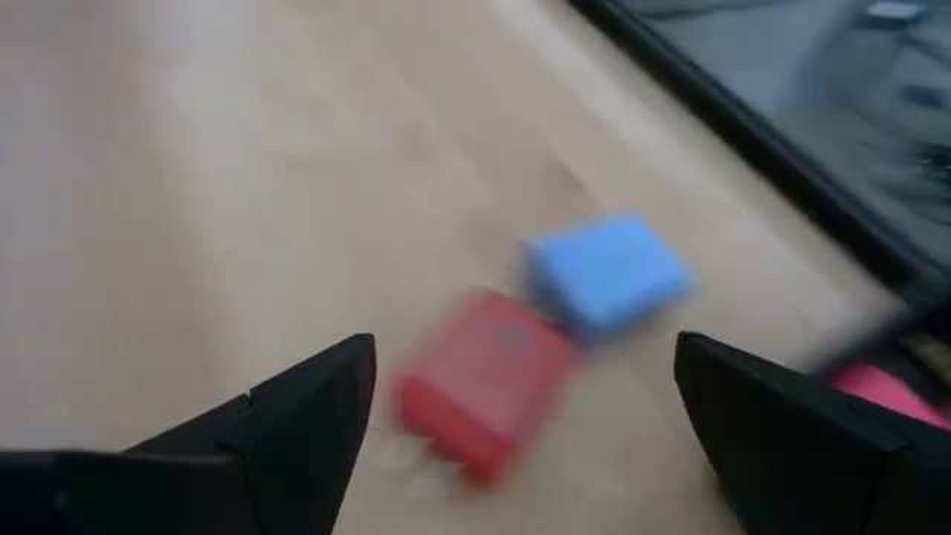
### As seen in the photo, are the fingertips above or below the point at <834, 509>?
above

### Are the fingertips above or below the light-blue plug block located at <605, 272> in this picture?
below

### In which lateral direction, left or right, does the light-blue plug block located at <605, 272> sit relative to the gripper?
right

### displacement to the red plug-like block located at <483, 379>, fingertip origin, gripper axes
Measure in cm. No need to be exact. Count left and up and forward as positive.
[1, -3, 4]

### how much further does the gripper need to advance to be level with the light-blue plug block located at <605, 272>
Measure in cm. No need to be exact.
8

